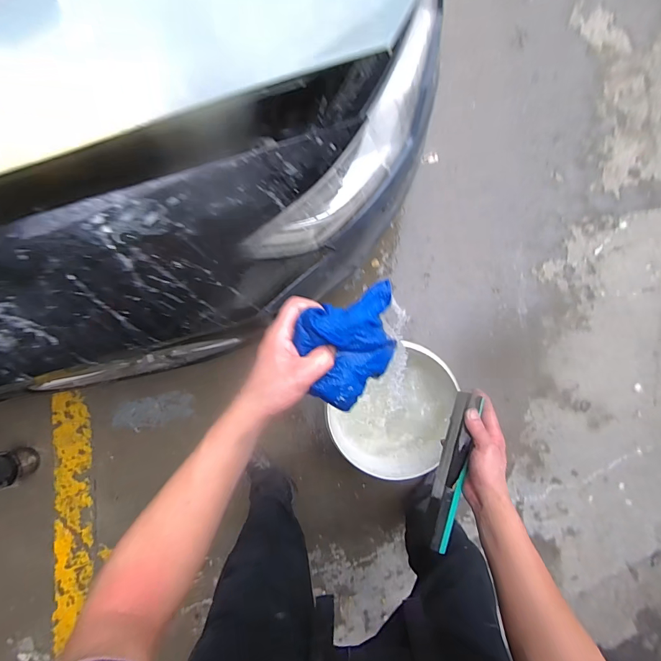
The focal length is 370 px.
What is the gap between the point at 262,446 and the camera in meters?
1.208

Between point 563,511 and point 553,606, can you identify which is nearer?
point 553,606

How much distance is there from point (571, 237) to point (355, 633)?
146.8 centimetres

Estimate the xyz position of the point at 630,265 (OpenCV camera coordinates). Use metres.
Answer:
(0.961, -0.208, 1.180)

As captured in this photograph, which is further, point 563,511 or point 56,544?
point 56,544

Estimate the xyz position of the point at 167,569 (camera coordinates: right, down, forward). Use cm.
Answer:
(-14.8, 21.7, 33.4)

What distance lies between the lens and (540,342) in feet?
3.895

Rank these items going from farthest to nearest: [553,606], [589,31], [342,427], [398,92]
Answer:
[589,31] → [342,427] → [398,92] → [553,606]

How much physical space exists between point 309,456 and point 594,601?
0.985 m

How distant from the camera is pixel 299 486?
1229 mm

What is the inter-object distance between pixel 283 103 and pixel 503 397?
1059 millimetres

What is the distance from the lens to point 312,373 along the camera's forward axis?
37.4cm

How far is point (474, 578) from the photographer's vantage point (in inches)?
25.02

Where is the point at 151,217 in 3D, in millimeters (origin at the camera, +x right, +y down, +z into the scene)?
(-220, -139, 454)

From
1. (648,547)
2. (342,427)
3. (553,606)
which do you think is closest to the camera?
(553,606)

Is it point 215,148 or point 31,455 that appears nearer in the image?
point 215,148

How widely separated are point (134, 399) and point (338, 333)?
3.805 feet

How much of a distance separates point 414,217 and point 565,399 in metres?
0.759

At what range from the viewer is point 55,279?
0.459 meters

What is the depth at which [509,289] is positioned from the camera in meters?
1.190

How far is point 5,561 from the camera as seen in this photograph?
53.38 inches

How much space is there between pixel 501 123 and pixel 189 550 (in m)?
1.449

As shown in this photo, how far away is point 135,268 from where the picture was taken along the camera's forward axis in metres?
0.483
